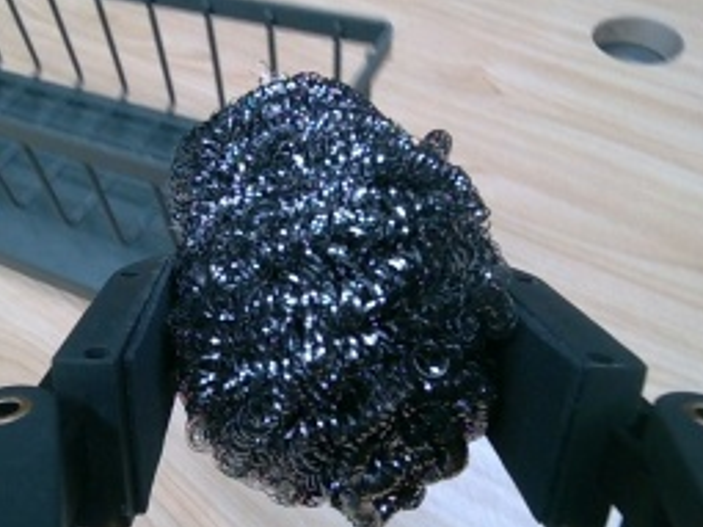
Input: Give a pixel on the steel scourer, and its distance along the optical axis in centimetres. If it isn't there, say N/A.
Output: <332, 293>, 7.2 cm
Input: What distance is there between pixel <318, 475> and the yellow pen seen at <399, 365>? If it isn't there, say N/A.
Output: N/A
